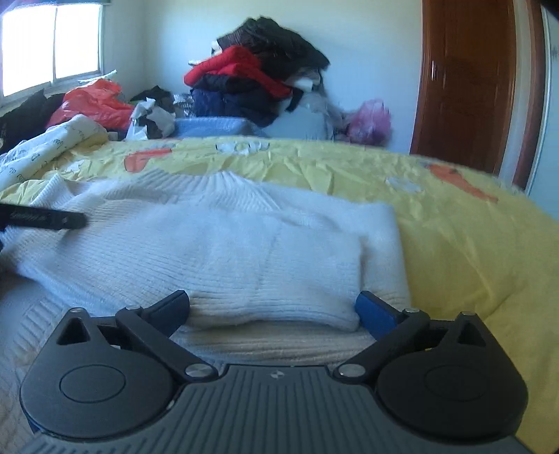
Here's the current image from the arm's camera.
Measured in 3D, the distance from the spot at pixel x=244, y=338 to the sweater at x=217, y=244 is 0.083 m.
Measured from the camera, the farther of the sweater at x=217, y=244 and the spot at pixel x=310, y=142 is the spot at pixel x=310, y=142.
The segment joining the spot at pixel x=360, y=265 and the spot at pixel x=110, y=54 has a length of 2.811 m.
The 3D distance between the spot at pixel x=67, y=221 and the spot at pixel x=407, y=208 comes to 0.369 m.
